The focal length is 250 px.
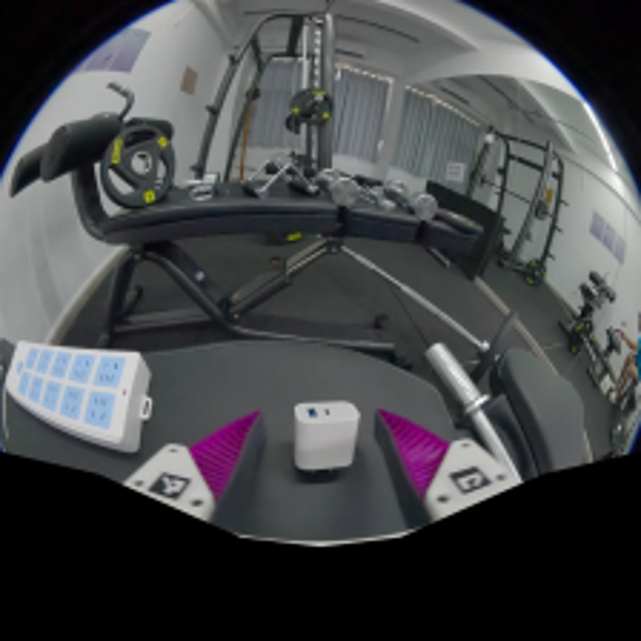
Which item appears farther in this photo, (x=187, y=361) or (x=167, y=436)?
(x=187, y=361)

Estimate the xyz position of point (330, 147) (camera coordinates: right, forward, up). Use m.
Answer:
(0.075, 1.590, 1.322)

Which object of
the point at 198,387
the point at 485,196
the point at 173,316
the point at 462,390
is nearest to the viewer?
the point at 198,387

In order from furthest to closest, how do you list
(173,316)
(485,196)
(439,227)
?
(485,196), (173,316), (439,227)

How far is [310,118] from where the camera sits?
1422mm

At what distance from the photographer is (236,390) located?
0.743 ft

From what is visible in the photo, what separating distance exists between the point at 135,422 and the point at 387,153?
4806 mm

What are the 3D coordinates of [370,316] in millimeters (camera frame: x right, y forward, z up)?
(260, 1292, 17)

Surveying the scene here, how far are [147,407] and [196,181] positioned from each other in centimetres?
63.5

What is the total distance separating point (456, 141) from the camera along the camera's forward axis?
3.491 m

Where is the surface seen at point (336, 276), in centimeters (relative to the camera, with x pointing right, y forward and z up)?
(9.8, 157.3, 27.5)

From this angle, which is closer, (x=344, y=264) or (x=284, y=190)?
(x=284, y=190)

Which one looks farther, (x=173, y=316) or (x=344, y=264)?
(x=344, y=264)

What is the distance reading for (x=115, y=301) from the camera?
67.7cm

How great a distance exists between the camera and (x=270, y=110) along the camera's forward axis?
2.864m

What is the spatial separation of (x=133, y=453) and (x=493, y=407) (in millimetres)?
476

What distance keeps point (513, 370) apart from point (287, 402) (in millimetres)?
377

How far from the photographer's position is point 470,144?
11.522ft

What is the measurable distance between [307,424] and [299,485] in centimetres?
7.4

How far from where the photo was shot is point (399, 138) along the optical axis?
137.68 inches

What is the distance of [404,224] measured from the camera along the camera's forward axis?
0.614 m

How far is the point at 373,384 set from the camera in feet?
0.856

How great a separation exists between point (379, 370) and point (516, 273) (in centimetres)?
375.2
